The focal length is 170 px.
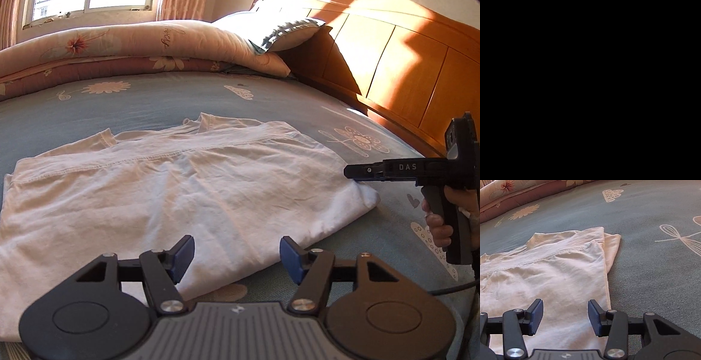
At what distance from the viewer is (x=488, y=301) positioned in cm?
23.9

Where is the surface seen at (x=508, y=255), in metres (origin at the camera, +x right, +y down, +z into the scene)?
(-0.194, -0.033, 0.371)

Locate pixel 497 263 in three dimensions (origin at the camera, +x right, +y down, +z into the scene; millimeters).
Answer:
(-210, -14, 345)

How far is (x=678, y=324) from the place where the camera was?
145 mm

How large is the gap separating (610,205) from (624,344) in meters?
0.411

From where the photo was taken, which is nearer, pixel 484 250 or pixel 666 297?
pixel 666 297

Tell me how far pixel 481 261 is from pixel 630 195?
459 millimetres

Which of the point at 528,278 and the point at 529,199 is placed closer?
the point at 528,278

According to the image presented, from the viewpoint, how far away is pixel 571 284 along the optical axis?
0.214m

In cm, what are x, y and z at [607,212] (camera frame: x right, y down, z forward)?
(4.4, -13.5, 39.0)

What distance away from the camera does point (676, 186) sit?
1.396 feet

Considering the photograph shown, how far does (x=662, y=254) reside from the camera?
0.752 feet

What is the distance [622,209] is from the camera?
385 mm

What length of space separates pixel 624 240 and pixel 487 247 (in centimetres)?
42.7

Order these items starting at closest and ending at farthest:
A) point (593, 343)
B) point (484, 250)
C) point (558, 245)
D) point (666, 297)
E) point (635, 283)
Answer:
point (593, 343)
point (666, 297)
point (635, 283)
point (558, 245)
point (484, 250)

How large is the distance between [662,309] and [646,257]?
92 millimetres

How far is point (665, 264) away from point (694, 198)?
26.7 cm

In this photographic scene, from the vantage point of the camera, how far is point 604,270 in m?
0.206

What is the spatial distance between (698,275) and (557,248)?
232mm

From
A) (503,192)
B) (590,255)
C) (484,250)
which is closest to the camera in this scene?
(590,255)

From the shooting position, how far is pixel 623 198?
437mm

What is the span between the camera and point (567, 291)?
20.7cm
